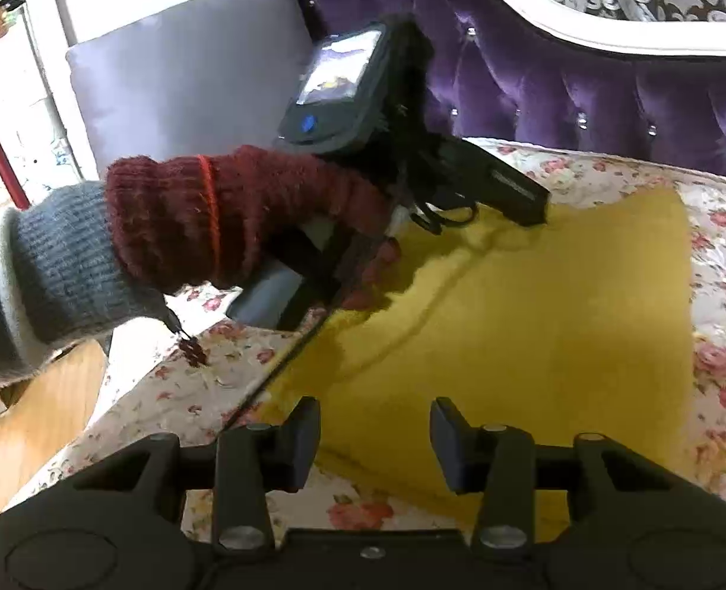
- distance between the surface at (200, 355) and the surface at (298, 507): 0.14 m
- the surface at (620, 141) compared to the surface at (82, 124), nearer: The surface at (620, 141)
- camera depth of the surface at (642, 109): 0.35 m
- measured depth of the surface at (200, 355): 0.26 m
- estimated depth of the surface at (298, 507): 0.16 m
